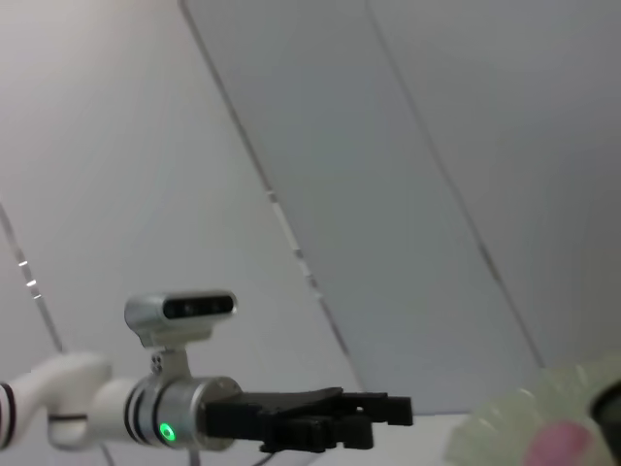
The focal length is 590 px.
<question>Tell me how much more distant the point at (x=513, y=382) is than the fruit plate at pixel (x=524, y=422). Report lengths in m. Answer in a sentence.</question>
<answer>The gap is 0.109 m.</answer>
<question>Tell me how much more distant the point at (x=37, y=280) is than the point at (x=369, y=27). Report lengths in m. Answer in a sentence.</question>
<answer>The gap is 0.136 m.</answer>
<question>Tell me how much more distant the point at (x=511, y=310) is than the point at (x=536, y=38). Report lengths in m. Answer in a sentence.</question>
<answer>The gap is 0.141 m.</answer>
